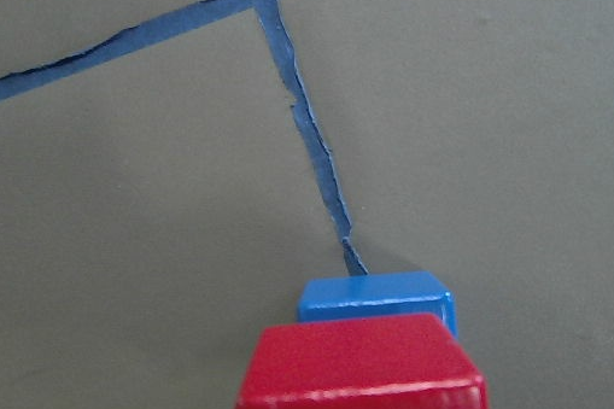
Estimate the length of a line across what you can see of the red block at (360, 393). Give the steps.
Physical size: about 5.2 cm
Edge pixels: (239, 393), (485, 393)
Size in the image = 485 - 239 = 246 px
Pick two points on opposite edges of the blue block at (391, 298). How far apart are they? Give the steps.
Physical size: about 5.2 cm
Edge pixels: (304, 291), (453, 304)
Size in the image = sqrt((453 - 304)^2 + (304 - 291)^2) = 150 px
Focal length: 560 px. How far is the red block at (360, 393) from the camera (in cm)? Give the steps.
Depth = focal length * physical size / size in the image = 560 * 5.2 / 246 = 11.8 cm
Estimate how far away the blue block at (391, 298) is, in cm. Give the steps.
Depth = focal length * physical size / size in the image = 560 * 5.2 / 150 = 19.4 cm
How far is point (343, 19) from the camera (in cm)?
22.8
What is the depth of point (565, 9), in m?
0.23
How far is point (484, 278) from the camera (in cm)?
22.5
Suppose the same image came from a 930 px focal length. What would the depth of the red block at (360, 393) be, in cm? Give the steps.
Depth = focal length * physical size / size in the image = 930 * 5.2 / 246 = 19.7 cm
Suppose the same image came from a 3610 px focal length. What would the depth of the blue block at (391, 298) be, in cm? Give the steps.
Depth = focal length * physical size / size in the image = 3610 * 5.2 / 150 = 125.1 cm
